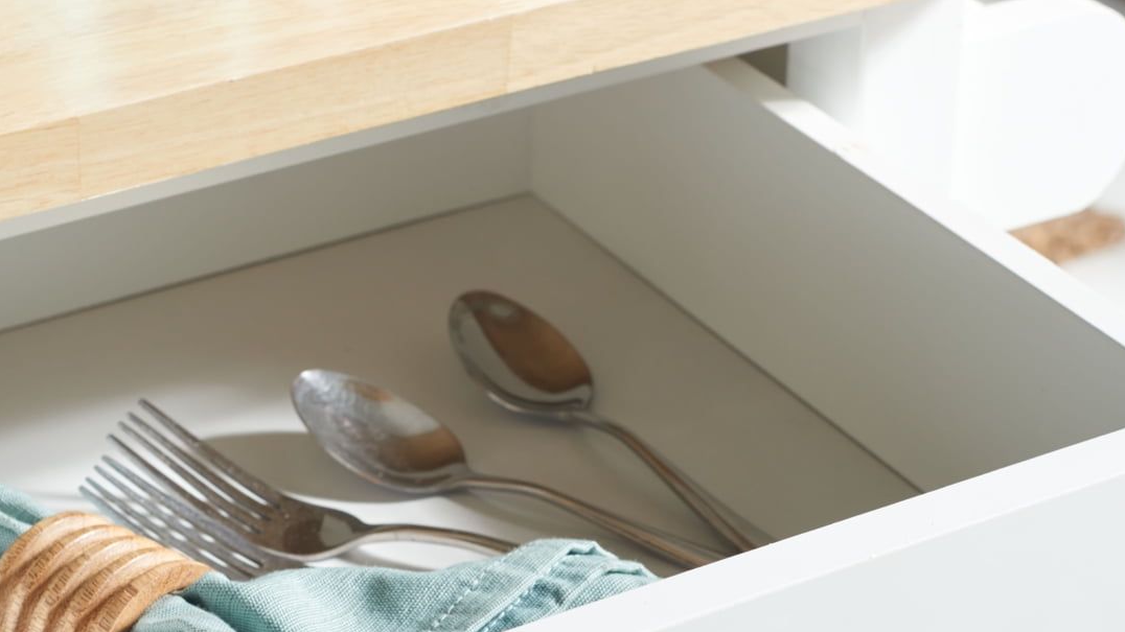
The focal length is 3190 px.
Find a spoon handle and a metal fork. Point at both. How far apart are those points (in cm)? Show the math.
Spoon handle: at (600, 520), depth: about 97.2 cm
Metal fork: at (231, 506), depth: about 97.8 cm
Offset in the image plane: about 11.3 cm
Depth offset = 97.8 - 97.2 = 0.6 cm
Straight-line distance = sqrt(offset in the image plane^2 + depth offset^2) = sqrt(11.3^2 + 0.6^2) = 11.3 cm
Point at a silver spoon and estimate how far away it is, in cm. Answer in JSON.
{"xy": [436, 454], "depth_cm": 100.8}
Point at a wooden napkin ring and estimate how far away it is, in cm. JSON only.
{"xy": [68, 615], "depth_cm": 85.3}
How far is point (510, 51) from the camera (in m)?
0.901
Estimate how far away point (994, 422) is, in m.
0.952
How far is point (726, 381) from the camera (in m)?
1.053
